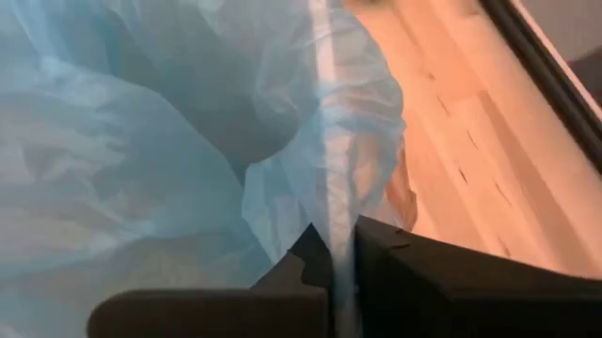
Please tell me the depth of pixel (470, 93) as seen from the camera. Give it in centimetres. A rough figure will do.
~38 centimetres
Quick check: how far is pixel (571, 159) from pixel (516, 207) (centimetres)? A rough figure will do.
~8 centimetres
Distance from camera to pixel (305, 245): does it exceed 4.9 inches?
no
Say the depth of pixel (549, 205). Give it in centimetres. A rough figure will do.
~33 centimetres
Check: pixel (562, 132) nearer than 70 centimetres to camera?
yes
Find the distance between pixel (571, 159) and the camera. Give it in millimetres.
~339 millimetres
